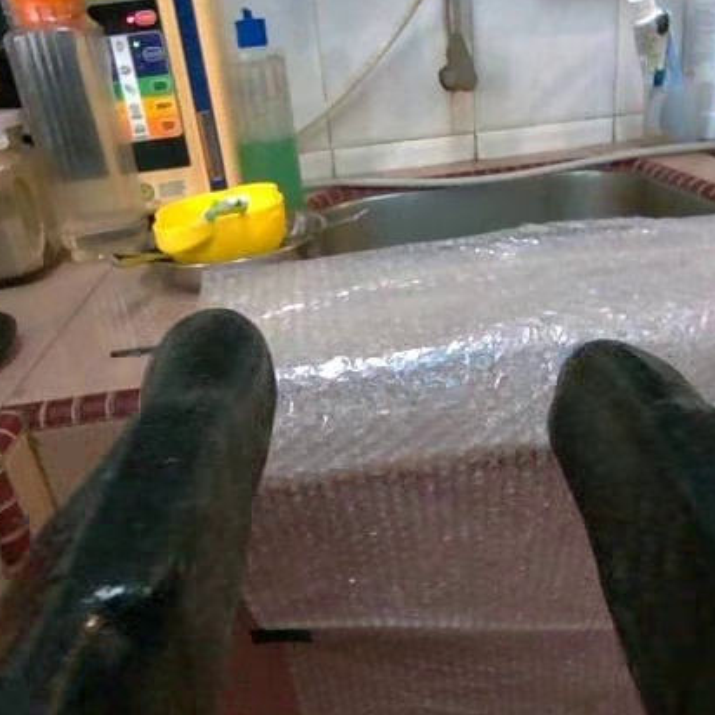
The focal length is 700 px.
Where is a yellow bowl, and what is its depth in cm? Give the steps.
Location: (233, 224)
Endpoints: (157, 239), (286, 212)
Apparent size = √((286 - 157)² + (239 - 212)²) = 132 px
Actual size ≈ 10.7 cm
Depth = focal length · actual size / apparent size = 700 · 10.7 / 132 = 56.7 cm
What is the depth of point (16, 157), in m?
0.614
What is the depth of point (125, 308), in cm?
55.3
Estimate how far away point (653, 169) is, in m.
0.807
